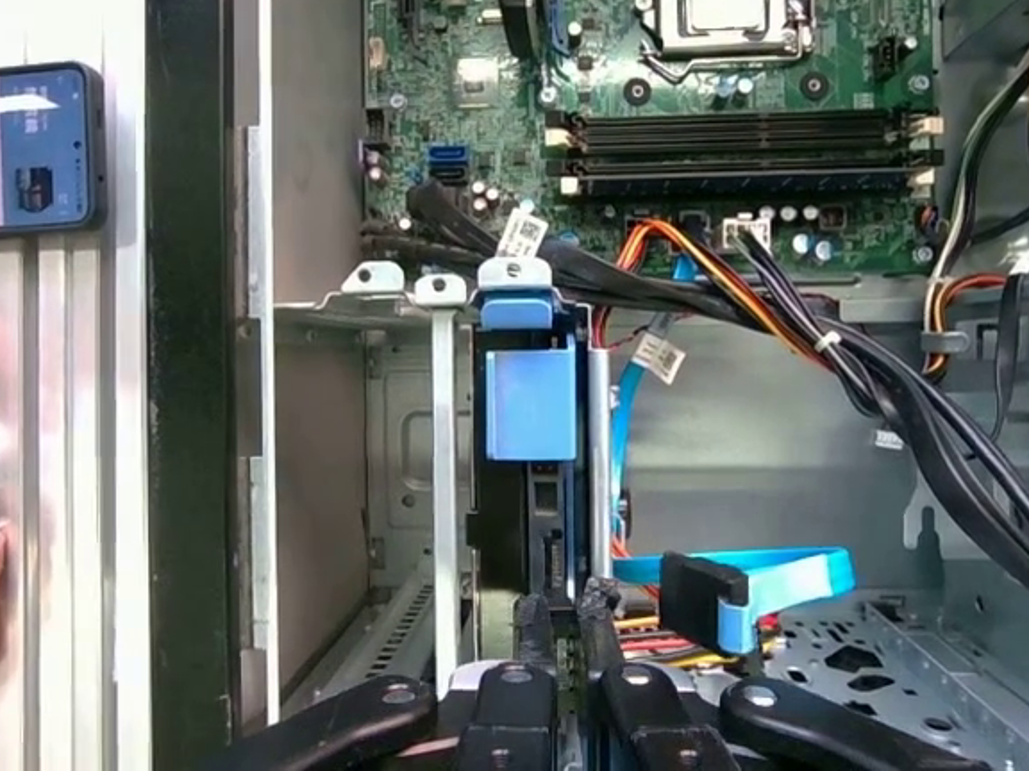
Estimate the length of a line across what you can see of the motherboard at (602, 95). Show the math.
Real size ≈ 24.5 cm
Edge pixels: (367, 95), (935, 95)
Size in pixels = 935 − 367 = 568 px
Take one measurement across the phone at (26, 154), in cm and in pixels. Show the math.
Real size ≈ 7.8 cm
Edge pixels: (26, 66), (26, 231)
Size in pixels = 231 − 66 = 165 px
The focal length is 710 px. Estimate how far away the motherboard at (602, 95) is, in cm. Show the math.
Distance from the camera = focal length × real size ÷ size in pixels = 710 × 24.5 ÷ 568 = 30.6 cm
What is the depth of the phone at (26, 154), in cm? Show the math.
Distance from the camera = focal length × real size ÷ size in pixels = 710 × 7.8 ÷ 165 = 33.6 cm
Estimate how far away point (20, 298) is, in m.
0.345
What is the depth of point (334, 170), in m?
0.277
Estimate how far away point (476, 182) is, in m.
0.301
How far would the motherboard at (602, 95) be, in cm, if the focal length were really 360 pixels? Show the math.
Distance from the camera = focal length × real size ÷ size in pixels = 360 × 24.5 ÷ 568 = 15.5 cm
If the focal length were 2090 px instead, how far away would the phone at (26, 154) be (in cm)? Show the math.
Distance from the camera = focal length × real size ÷ size in pixels = 2090 × 7.8 ÷ 165 = 98.8 cm
